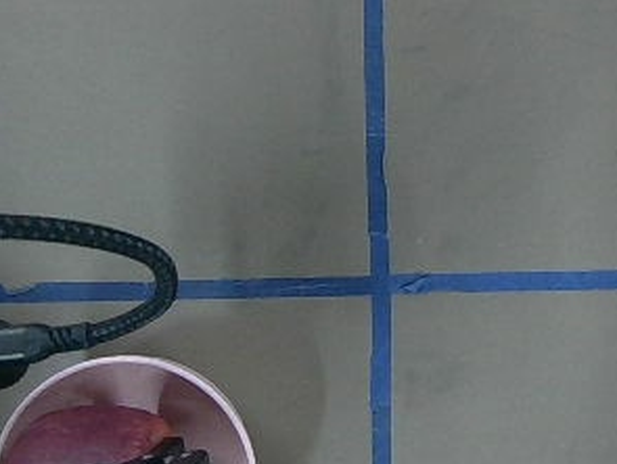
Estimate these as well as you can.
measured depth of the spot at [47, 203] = 49.9 centimetres
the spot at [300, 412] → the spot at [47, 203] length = 16.5 centimetres
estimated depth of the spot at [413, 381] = 49.4 centimetres
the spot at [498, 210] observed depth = 48.4 centimetres
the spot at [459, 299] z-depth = 48.9 centimetres
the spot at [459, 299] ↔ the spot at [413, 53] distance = 12.7 centimetres
